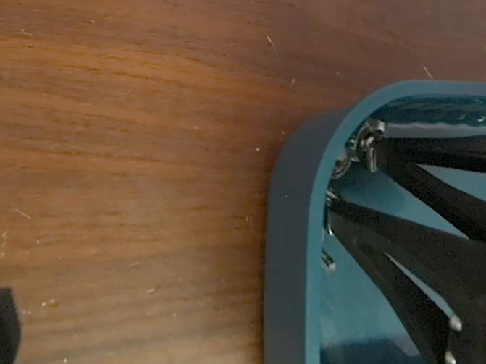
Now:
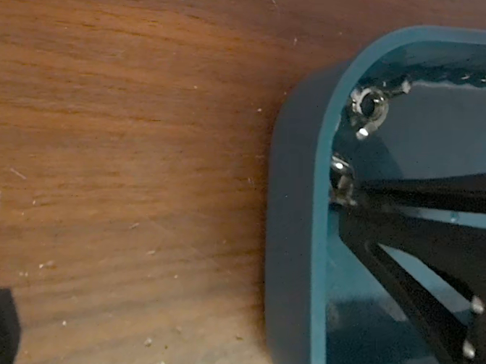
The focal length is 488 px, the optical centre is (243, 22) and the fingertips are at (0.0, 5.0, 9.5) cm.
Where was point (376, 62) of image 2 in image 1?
[376, 109]
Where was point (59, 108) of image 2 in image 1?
[63, 150]
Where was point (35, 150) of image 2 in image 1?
[40, 191]
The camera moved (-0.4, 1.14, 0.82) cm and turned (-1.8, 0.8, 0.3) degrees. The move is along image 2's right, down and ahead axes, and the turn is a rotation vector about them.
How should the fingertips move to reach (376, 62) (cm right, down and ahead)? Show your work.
In image 1: (376, 109)
Lens distortion: small, but non-square pixels can throw off triangulation
Depth ≈ 18.1 cm
Right of the camera = (x - centre x) * depth / focal length = (376 - 243) * 18.1 / 488 = 4.9 cm
Down from the camera = (y - centre y) * depth / focal length = (62 - 22) * 18.1 / 488 = 1.5 cm
From the fingertips = (right, down, depth) - fingertips = (4.9, 1.5, 18.1) - (0.0, 5.0, 9.5) = (4.9, -3.5, 8.6) cm
Between the fingers? no
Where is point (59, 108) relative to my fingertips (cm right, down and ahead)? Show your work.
In image 1: (63, 150)
Lens distortion: small, but non-square pixels can throw off triangulation
Depth ≈ 19.5 cm
Right of the camera ≈ -7.4 cm
Down from the camera ≈ 3.2 cm
From the fingertips = (right, down, depth) - fingertips = (-7.4, 3.2, 19.5) - (0.0, 5.0, 9.5) = (-7.4, -1.8, 10.0) cm
Between the fingers? no
